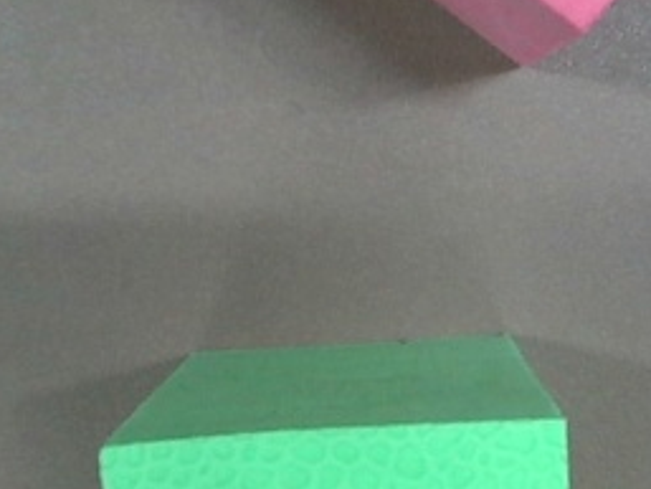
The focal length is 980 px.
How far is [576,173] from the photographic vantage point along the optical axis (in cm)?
18.0

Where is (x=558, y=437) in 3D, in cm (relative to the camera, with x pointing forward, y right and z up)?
(12.4, 3.0, -2.5)

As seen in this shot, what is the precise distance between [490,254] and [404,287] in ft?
0.057

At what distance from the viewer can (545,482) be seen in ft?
0.408

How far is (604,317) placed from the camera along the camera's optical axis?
183 mm

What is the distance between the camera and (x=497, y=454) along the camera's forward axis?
0.125 m

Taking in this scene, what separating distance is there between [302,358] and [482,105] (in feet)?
0.185

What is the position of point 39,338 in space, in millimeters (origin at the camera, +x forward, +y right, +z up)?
(190, -53, -18)

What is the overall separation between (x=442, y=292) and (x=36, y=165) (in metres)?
0.078

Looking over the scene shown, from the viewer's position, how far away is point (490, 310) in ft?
0.604

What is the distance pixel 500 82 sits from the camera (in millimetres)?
178

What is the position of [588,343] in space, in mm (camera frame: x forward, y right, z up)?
(183, 51, -19)

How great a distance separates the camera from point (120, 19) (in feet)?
0.595

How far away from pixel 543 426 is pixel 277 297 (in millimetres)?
74

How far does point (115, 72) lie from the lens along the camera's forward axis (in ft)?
0.599

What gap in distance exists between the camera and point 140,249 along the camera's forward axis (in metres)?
0.187
